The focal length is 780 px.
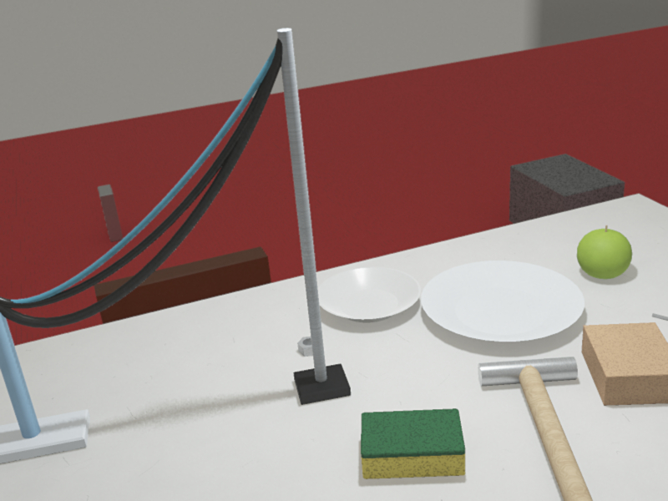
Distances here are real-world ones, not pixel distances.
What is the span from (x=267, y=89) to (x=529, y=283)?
0.520 metres

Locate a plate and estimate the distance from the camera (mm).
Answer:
(368, 293), 1119 mm

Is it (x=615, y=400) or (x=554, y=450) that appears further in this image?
(x=615, y=400)

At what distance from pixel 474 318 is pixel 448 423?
0.258 meters

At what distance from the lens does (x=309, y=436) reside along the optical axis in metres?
0.856

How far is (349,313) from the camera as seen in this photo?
1.073 metres

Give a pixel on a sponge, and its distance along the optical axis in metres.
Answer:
[412, 443], 0.781 metres

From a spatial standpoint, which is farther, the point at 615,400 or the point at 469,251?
the point at 469,251

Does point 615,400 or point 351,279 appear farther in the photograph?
point 351,279

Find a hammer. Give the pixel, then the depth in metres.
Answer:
(544, 412), 0.821 metres

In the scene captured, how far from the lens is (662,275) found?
3.625ft

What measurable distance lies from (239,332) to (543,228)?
53.8 cm

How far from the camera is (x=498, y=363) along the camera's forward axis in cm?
90.3

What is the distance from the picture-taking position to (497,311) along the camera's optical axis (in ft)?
3.434

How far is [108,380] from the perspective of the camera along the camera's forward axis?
98.3 centimetres

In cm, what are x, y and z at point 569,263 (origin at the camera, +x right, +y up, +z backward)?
(35.0, -1.9, -115.9)

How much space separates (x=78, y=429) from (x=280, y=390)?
0.769 feet

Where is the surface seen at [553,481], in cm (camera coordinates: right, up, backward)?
(21.6, -22.7, -76.6)

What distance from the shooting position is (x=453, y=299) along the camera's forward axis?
1080 millimetres

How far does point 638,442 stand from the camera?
2.641 ft
